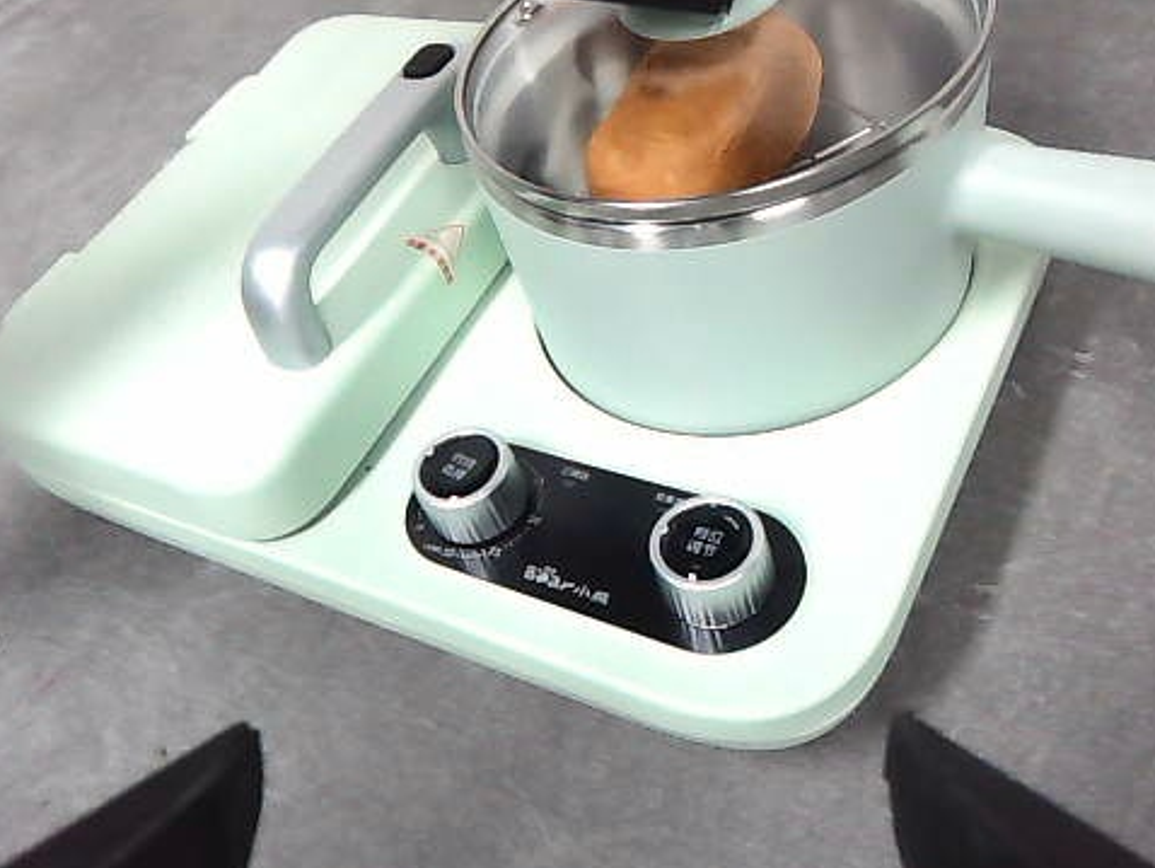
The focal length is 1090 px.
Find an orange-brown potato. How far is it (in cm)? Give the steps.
Pixel: (711, 117)
Edge pixels: (588, 146), (819, 83)
Size in pixels = √((819 − 588)² + (146 − 83)²) = 239 px
Real size ≈ 7.5 cm
Distance from the camera = focal length × real size ÷ size in pixels = 1090 × 7.5 ÷ 239 = 34.2 cm
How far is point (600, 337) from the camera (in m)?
0.334
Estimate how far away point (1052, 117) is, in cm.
48.1
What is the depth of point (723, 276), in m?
0.296
